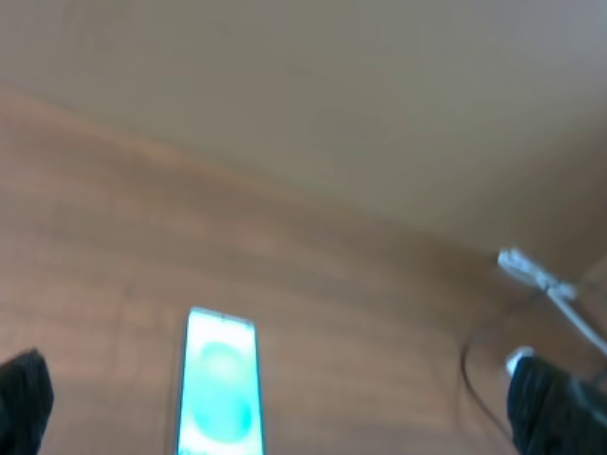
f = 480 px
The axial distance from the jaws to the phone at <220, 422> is 0.18 m.
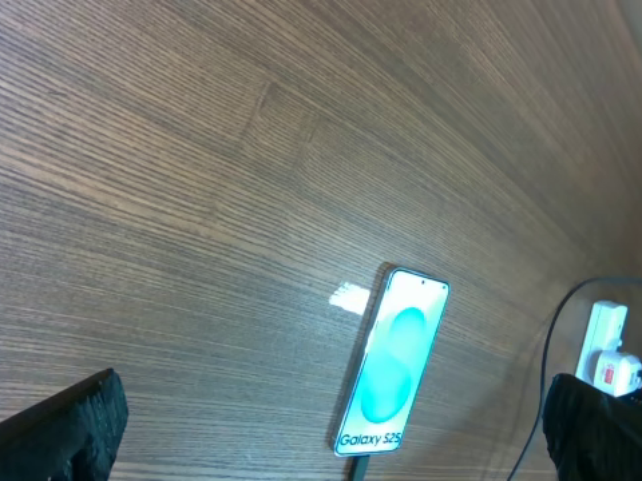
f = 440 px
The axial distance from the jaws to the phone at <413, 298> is 0.21 m.
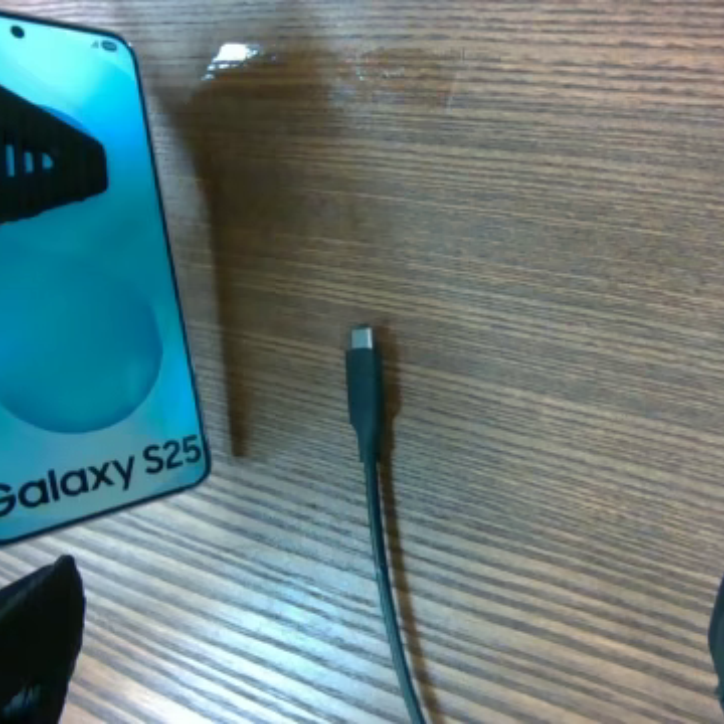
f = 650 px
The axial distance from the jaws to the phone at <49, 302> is 0.10 m.
